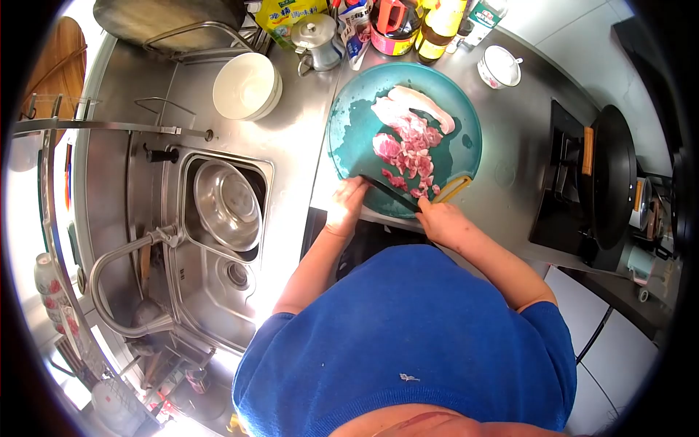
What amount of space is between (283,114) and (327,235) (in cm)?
29.9

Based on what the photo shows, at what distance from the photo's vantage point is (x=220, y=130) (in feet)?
1.635

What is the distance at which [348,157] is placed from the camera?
481 mm

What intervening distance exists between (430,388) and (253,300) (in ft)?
2.841

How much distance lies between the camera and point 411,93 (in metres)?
0.413

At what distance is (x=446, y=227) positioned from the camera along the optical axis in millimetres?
351

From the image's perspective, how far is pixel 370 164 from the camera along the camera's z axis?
1.567 feet

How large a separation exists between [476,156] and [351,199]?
1.030 feet

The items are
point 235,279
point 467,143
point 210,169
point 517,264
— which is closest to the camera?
point 517,264

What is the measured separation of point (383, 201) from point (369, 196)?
34 millimetres

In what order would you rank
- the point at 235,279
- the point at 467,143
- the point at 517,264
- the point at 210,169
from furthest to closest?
the point at 235,279 > the point at 210,169 > the point at 467,143 > the point at 517,264

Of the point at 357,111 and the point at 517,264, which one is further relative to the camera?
the point at 357,111

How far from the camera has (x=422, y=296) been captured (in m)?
0.239

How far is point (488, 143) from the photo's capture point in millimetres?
468

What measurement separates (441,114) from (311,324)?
0.457 metres

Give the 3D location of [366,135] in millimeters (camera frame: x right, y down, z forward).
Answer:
(41, -150, 464)

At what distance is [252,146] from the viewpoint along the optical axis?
0.505 metres

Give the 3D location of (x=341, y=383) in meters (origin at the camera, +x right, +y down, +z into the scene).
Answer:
(-0.006, 0.166, 0.159)

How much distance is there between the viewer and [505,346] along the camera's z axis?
159mm

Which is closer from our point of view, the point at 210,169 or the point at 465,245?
the point at 465,245

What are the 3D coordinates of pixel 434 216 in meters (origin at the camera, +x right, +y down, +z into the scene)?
(0.150, 0.019, 0.367)

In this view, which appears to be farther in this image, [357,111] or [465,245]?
[357,111]

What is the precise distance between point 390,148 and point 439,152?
4.65 inches
